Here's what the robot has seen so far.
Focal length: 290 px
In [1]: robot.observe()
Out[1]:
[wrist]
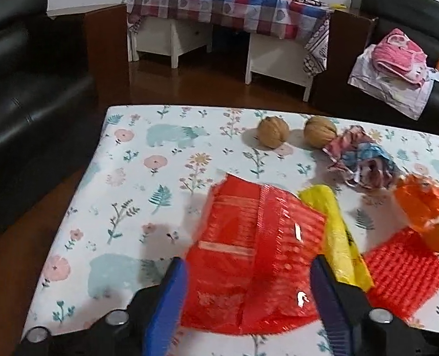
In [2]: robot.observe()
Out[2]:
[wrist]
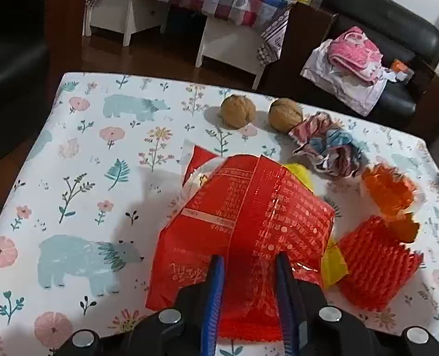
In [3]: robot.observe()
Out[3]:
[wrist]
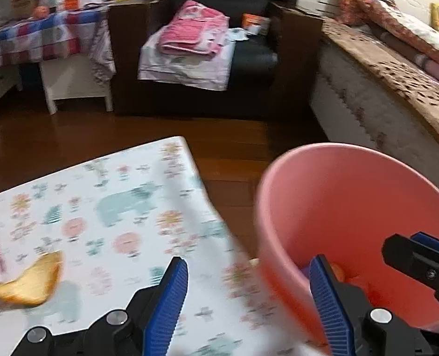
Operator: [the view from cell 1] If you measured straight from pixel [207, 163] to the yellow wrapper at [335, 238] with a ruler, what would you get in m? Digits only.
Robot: 0.144
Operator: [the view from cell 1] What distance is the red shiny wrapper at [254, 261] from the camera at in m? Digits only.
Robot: 0.140
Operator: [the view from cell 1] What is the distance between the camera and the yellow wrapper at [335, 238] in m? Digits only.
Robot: 0.182
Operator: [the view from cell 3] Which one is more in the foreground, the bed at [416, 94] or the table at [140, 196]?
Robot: table
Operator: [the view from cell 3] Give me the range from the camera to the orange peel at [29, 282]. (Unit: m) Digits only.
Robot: 0.182
